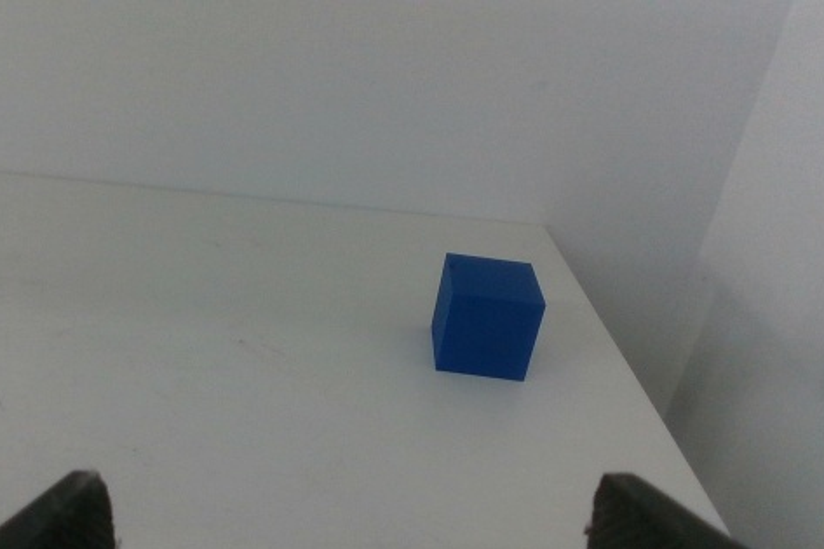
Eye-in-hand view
**Question:** Robot self-check: advance 5 in in gripper direction; still short of the blue cube? Reply YES or NO.
**Answer:** YES

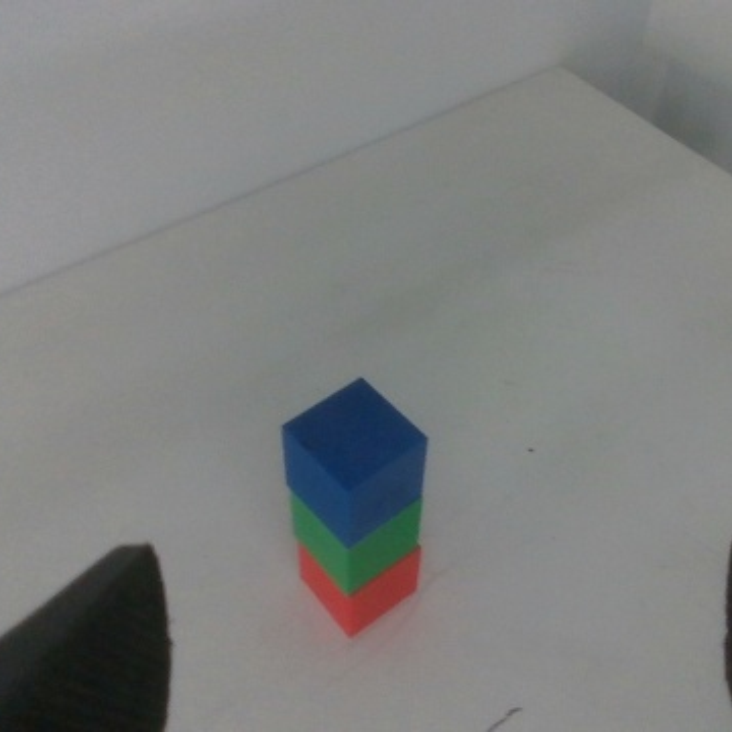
**Question:** Robot self-check: advance 20 in in gripper direction; still short of the blue cube? Reply YES or NO.
**Answer:** NO

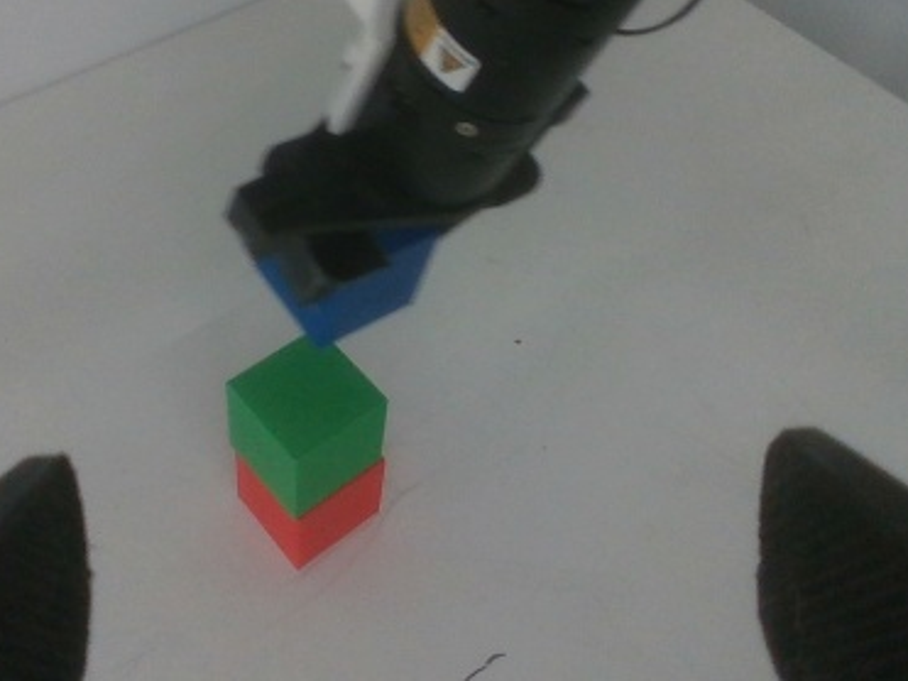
**Question:** Robot self-check: advance 5 in in gripper direction; still short of the green cube? Reply YES or NO.
**Answer:** YES

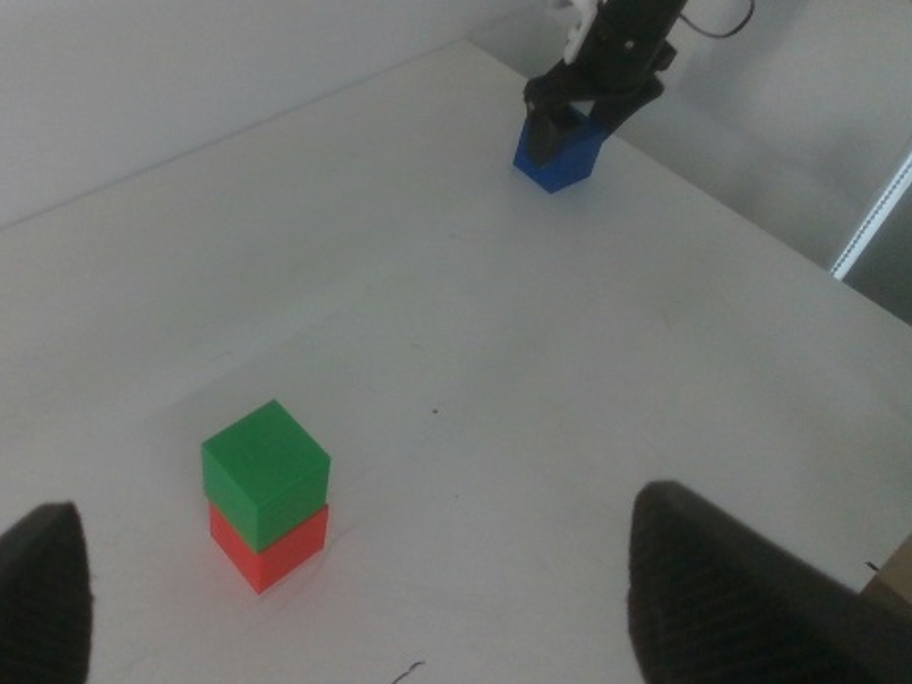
**Question:** Robot self-check: advance 30 in in gripper direction; still short of the green cube? Reply YES or NO.
**Answer:** NO

